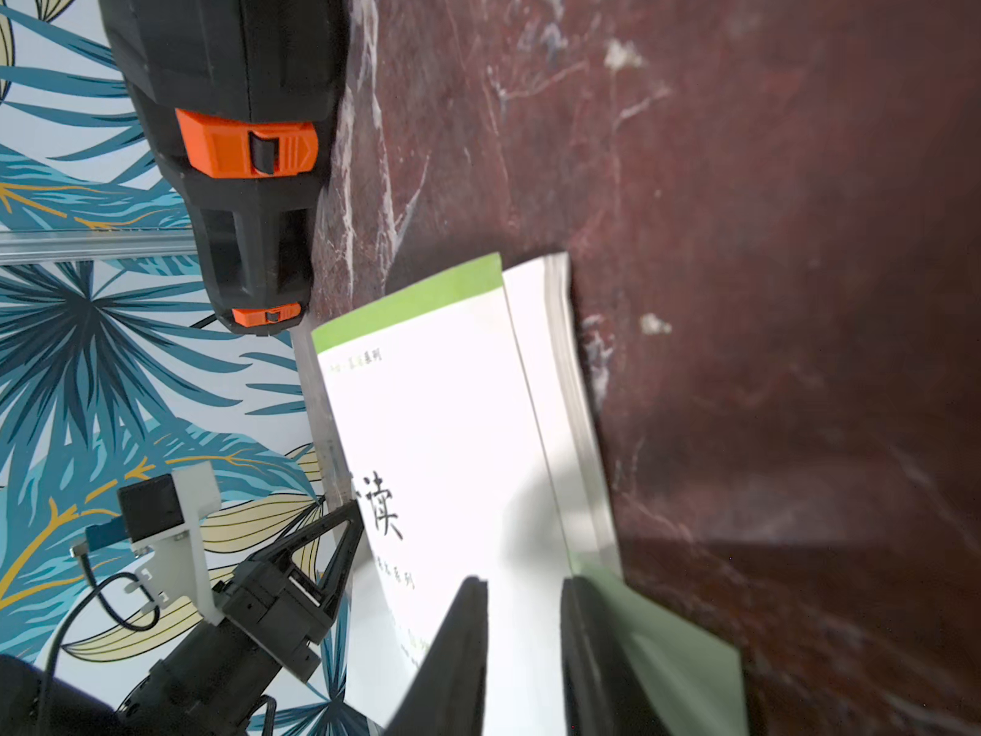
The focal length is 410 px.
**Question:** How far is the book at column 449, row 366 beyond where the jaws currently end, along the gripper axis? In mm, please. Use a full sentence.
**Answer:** Projected onto the approach axis, the distance from the fingertips to the book at column 449, row 366 comes to 45 mm.

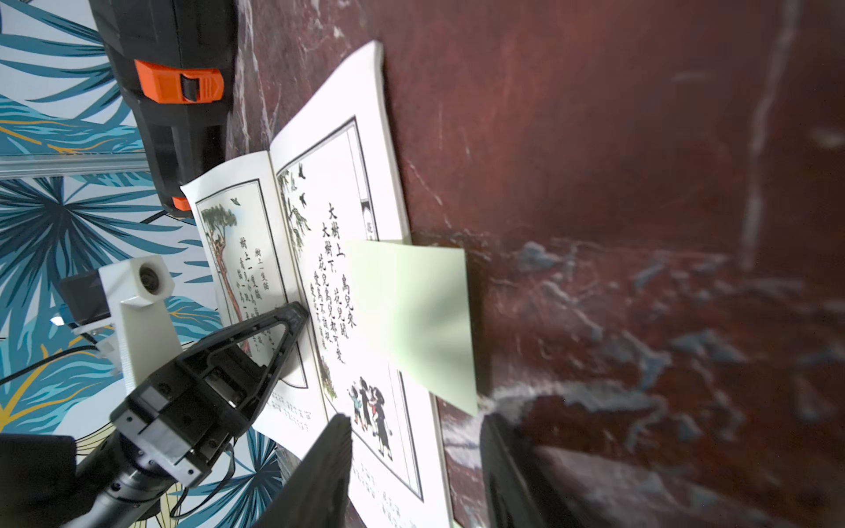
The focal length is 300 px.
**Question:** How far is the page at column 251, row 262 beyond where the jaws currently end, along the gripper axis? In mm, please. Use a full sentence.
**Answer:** Projected onto the approach axis, the distance from the fingertips to the page at column 251, row 262 comes to 154 mm.

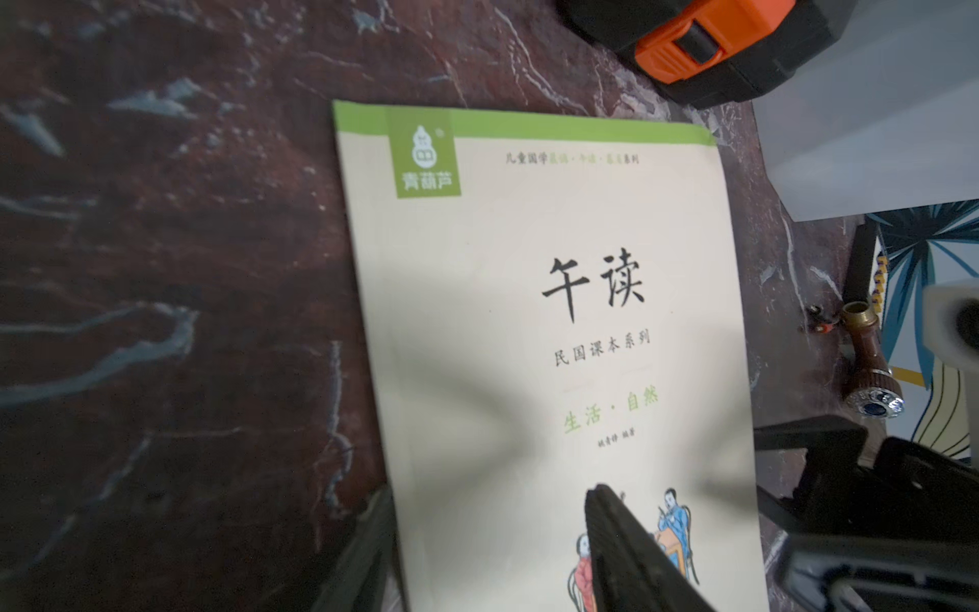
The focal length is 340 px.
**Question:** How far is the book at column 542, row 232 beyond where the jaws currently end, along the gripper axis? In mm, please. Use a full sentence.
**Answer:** Projected onto the approach axis, the distance from the fingertips to the book at column 542, row 232 comes to 55 mm.

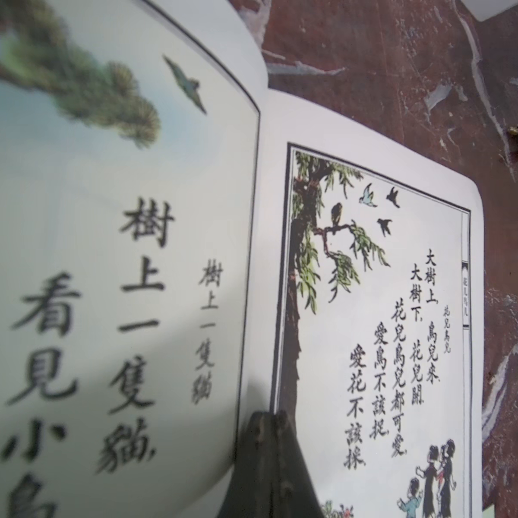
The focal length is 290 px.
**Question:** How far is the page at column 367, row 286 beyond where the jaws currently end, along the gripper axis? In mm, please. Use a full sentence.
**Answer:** Projected onto the approach axis, the distance from the fingertips to the page at column 367, row 286 comes to 44 mm.

